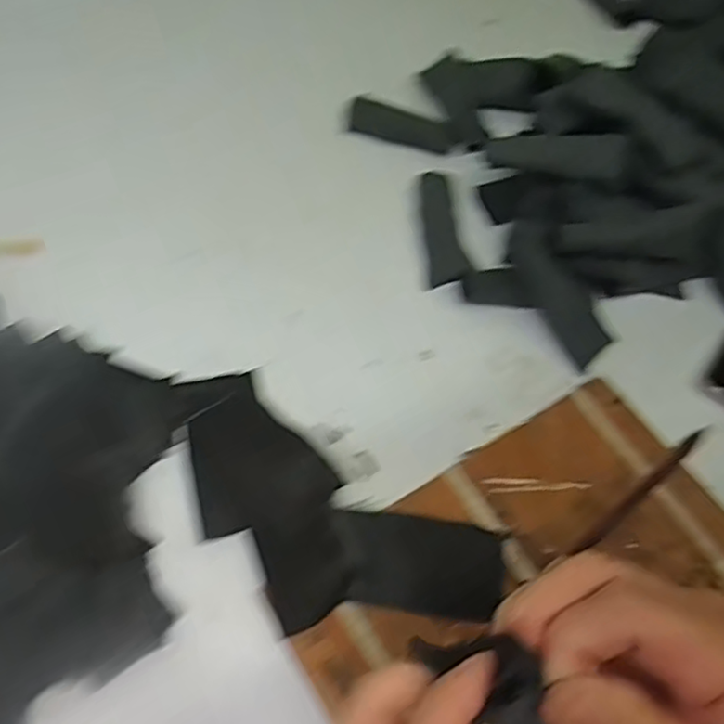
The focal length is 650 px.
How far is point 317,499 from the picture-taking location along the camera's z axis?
39.7 centimetres

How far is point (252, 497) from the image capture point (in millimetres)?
400

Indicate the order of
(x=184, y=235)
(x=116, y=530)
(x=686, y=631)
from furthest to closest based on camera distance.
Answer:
(x=184, y=235) → (x=116, y=530) → (x=686, y=631)

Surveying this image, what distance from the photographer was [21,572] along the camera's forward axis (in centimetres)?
37.0

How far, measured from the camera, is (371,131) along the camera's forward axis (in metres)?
0.598

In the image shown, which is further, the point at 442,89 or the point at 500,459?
the point at 442,89

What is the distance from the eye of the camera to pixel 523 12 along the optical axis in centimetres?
70.4

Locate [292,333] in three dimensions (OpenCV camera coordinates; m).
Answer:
(-0.052, -0.021, 0.490)

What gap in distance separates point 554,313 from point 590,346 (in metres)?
0.037

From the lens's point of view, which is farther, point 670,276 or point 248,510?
point 670,276

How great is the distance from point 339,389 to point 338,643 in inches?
6.52

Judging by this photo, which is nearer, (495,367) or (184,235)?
(495,367)

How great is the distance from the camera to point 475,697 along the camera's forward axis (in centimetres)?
19.0

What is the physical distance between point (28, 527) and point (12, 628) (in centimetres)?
5.4

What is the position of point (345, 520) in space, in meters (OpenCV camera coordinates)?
(-0.010, 0.094, 0.389)

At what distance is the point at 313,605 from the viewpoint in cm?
36.9

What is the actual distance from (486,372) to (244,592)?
223mm

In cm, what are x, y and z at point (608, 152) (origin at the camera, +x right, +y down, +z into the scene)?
(17.3, -14.7, 45.8)

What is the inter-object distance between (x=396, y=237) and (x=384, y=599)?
0.289 metres

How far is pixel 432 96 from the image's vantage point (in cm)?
62.5

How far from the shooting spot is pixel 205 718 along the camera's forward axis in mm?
348

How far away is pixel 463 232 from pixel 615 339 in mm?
143

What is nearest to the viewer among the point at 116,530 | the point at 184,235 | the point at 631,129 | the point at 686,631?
the point at 686,631
